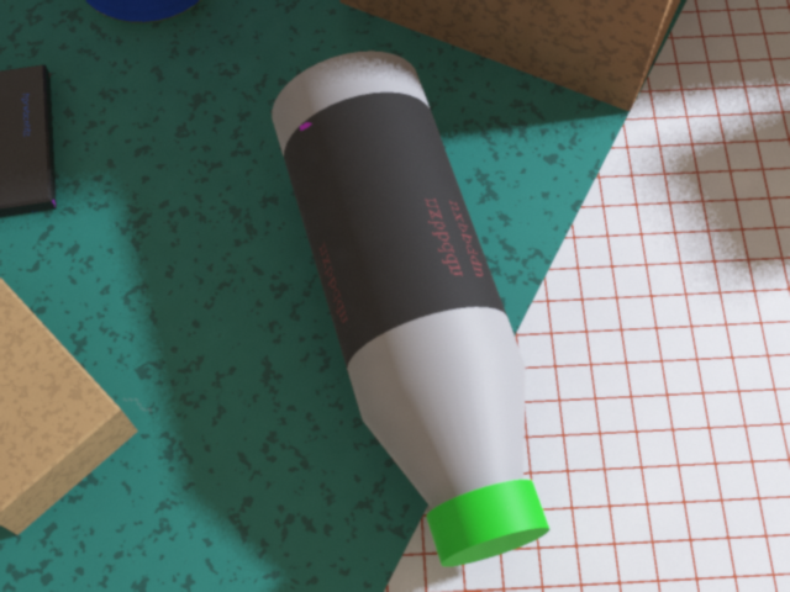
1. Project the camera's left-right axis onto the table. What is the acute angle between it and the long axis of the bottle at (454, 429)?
~73°
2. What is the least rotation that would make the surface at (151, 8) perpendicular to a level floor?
~0°
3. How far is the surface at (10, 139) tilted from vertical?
~90°
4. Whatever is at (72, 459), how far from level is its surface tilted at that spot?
~89°
